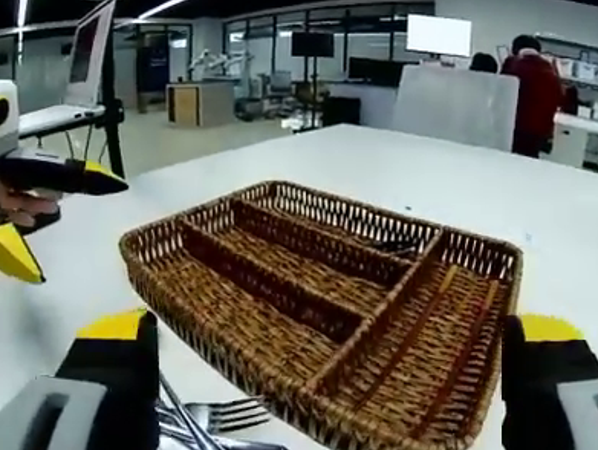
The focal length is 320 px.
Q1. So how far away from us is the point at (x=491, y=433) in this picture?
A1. 16.2 cm

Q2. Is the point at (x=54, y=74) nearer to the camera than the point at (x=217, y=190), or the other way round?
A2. the point at (x=217, y=190)

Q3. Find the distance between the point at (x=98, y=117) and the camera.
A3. 56.5 cm

